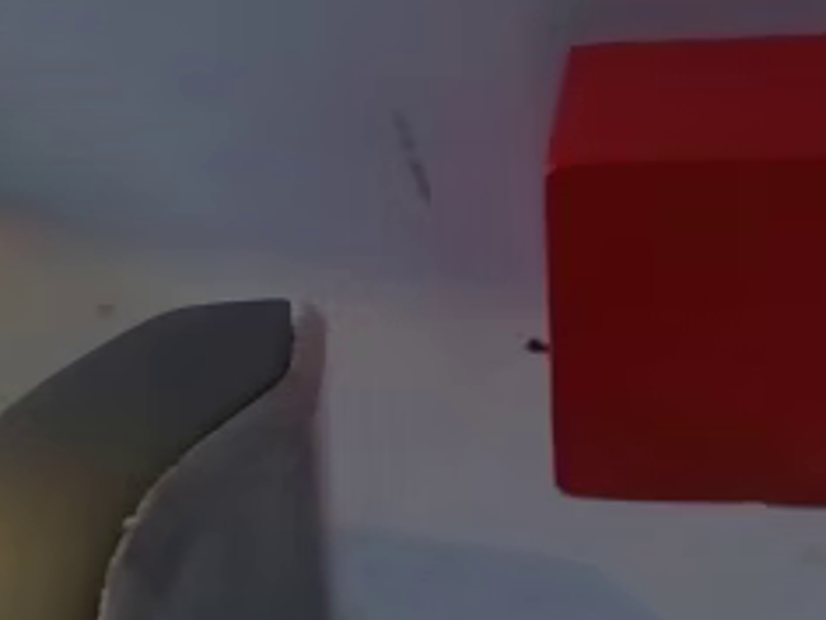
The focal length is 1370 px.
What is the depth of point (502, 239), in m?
0.180
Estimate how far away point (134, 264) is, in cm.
19.4
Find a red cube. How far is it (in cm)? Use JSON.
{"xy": [757, 201], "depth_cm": 12.9}
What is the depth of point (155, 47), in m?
0.176
